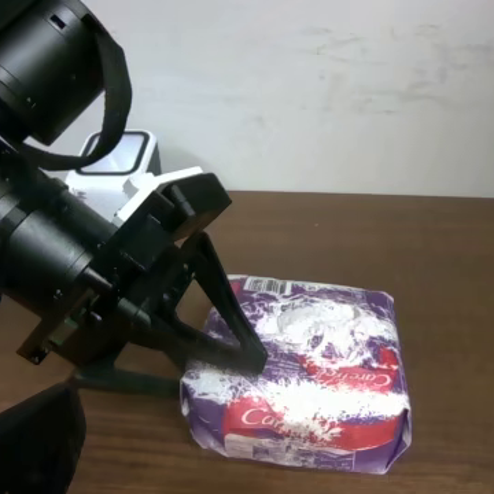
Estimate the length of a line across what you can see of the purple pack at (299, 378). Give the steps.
Actual span ≈ 11.9 cm
Opposite edges: (290, 466), (310, 283)
Span in the image = √((310 − 290)² + (466 − 283)²) = 184 px
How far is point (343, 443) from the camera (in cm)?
24.8
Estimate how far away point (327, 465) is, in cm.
26.1
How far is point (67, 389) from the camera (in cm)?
9.2
